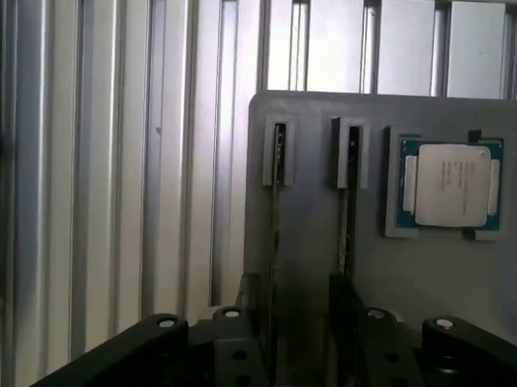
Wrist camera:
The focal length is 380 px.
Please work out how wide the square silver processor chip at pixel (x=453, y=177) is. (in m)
Approximately 0.038 m.
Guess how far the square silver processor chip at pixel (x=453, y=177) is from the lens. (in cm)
The square silver processor chip at pixel (x=453, y=177) sits about 19.3 cm away.
